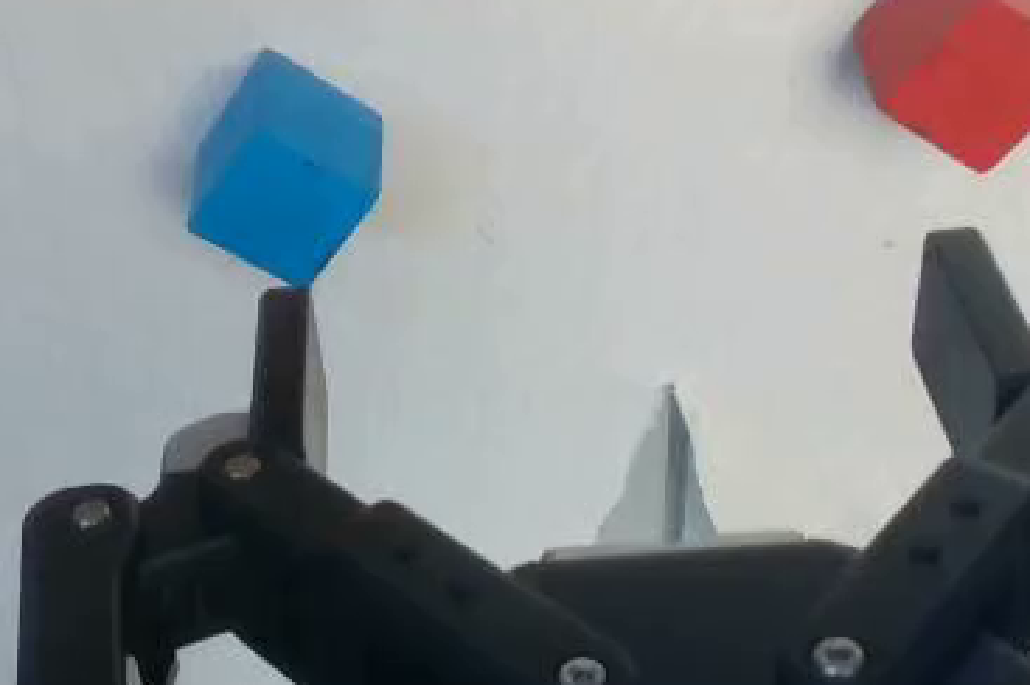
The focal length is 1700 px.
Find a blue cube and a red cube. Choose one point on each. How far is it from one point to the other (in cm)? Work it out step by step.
Blue cube: pixel (287, 158), depth ≈ 55.9 cm
Red cube: pixel (975, 51), depth ≈ 53.1 cm
Gap across the image ≈ 21.6 cm
Depth gap = 55.9 - 53.1 = 2.8 cm
Distance = sqrt(gap across the image^2 + depth gap^2) = sqrt(21.6^2 + 2.8^2) = 21.8 cm
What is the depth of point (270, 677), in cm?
83.4
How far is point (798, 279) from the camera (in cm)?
65.7
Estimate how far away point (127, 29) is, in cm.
58.3
